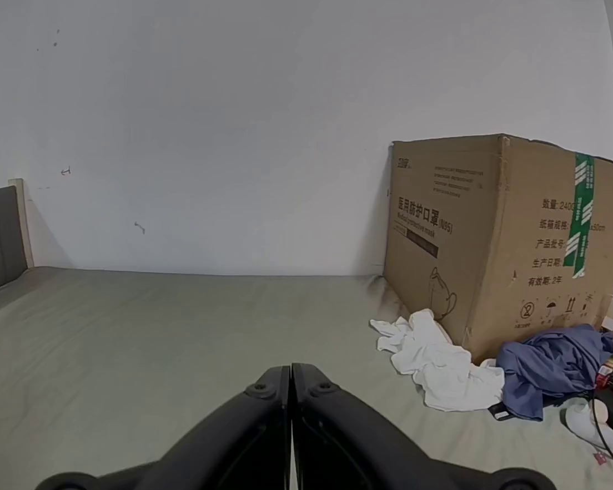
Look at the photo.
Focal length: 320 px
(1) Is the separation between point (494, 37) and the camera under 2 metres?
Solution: Yes
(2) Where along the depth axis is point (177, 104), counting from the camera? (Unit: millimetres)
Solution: 970 millimetres
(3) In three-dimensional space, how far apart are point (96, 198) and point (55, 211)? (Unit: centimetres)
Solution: 22.5 centimetres
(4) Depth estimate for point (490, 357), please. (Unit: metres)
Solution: 0.603 metres
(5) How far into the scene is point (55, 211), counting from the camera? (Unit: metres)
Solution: 1.024 metres
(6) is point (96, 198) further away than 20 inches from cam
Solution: Yes
